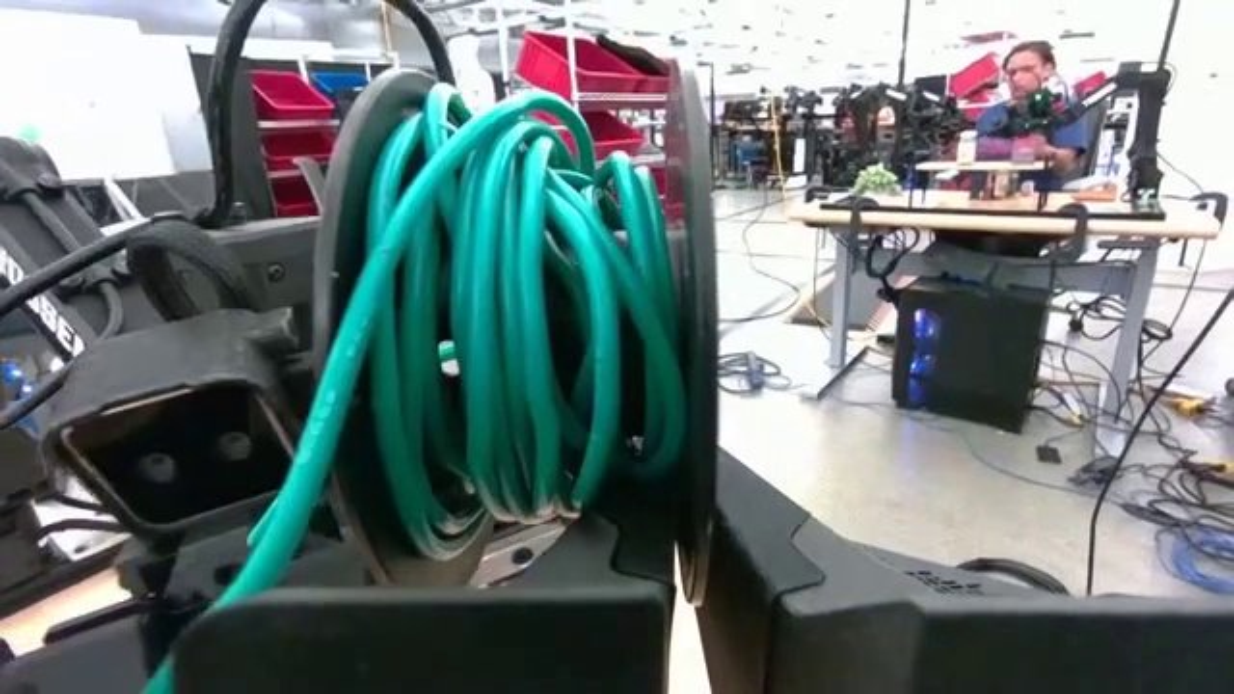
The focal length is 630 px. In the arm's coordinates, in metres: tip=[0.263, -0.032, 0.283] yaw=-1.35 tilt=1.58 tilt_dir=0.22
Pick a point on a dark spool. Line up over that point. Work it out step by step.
Dark spool: at (697, 328)
Spot straight below the gripper: (680, 456)
Offset right in the image ≈ 0.002 m
Offset up in the image ≈ -0.021 m, after correcting for the viewing angle (in raw pixels, the point is above the landing spot)
Image right, in the arm's axes = (cos(yaw), sin(yaw)) = (cos(-1.35), sin(-1.35)) = (0.219, -0.976)
Image up, in the arm's axes = (-sin(yaw), cos(yaw)) = (0.976, 0.219)
Move = offset right · image right + offset up · image up = 0.002 · (0.219, -0.976) + (-0.021) · (0.976, 0.219) = (-0.020, -0.007) m
New position = tip + move = (0.263, -0.032) + (-0.020, -0.007) = (0.243, -0.039) m
Length of the move = √((-0.020)² + (-0.007)²) = 0.021 m
Lined up already (within 0.02 m)? 0.021 ≥ 0.02, so no
